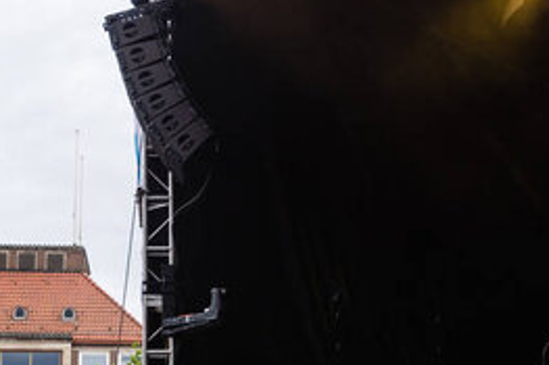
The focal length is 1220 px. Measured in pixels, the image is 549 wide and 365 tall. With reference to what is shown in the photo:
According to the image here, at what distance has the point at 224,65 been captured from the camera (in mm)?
12830

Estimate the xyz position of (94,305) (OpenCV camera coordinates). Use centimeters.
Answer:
(-954, 654, 6429)

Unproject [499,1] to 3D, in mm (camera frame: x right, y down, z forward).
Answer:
(2319, -1868, 12896)

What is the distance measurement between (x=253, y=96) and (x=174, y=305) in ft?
7.76

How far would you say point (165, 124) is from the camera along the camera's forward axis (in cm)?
1228

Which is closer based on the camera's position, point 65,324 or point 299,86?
point 299,86

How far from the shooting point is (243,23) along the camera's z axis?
12.9 metres

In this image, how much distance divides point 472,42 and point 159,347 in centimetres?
457

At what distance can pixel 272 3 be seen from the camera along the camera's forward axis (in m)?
12.9

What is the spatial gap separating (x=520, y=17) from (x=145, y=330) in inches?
196

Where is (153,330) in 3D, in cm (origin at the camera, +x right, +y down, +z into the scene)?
(-126, 154, 1261)

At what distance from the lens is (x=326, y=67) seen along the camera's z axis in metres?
13.0

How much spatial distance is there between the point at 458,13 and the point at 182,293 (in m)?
4.08

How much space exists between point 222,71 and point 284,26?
815 mm

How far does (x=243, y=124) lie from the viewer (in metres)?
12.9

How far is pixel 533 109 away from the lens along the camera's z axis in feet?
42.8

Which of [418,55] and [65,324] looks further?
[65,324]

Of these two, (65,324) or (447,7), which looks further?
(65,324)

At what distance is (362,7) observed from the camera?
12.9 meters

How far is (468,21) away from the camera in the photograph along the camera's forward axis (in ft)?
42.5

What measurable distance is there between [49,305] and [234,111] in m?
52.9
